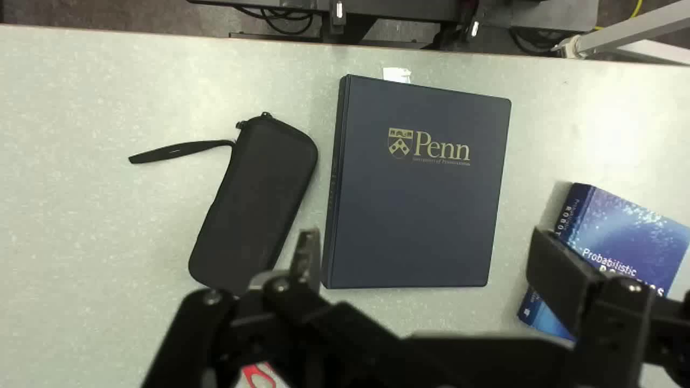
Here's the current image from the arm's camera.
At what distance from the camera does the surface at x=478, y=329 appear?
63.4 centimetres
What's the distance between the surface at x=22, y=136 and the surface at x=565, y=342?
84.3 centimetres
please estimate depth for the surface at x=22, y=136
49.8 centimetres
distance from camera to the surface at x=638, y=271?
63.0 centimetres
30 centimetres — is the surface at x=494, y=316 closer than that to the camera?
no
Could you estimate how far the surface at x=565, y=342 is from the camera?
64.9 centimetres
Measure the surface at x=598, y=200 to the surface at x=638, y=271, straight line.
14.1 centimetres
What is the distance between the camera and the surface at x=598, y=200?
60.6 centimetres
